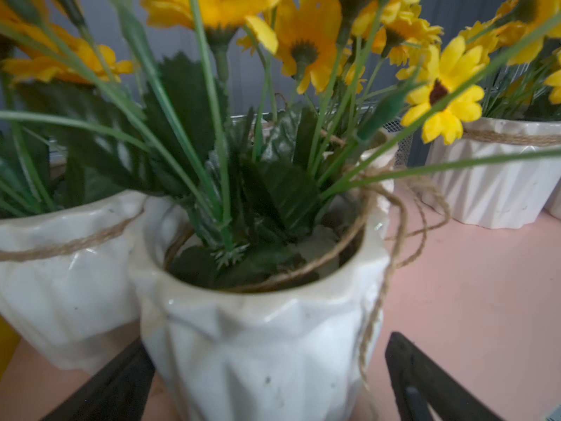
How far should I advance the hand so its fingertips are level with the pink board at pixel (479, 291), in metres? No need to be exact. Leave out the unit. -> 0.05
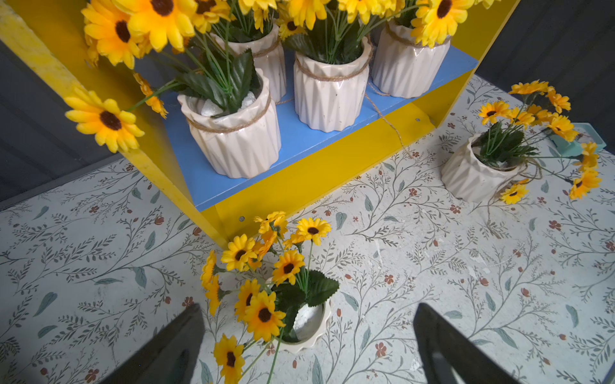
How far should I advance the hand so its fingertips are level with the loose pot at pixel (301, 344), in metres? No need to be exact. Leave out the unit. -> 0.07
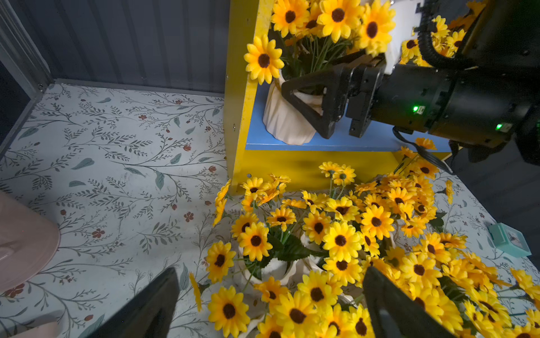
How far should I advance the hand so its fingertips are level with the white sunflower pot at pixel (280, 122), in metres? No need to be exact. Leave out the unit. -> 0.20
